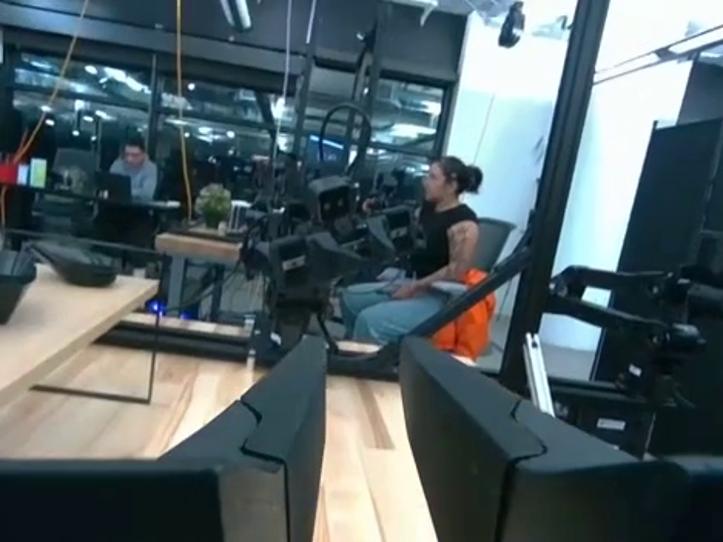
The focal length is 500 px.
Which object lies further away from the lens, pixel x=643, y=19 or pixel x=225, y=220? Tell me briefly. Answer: Measured from the camera, the farther of pixel x=643, y=19 and pixel x=225, y=220 is pixel x=643, y=19.
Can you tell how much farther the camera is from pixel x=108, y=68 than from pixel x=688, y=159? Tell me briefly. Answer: Seen from the camera, pixel x=108, y=68 lies further off than pixel x=688, y=159 by about 1.43 m.
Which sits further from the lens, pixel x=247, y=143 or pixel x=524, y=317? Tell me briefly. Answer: Between pixel x=524, y=317 and pixel x=247, y=143, the more distant from the lens is pixel x=247, y=143.
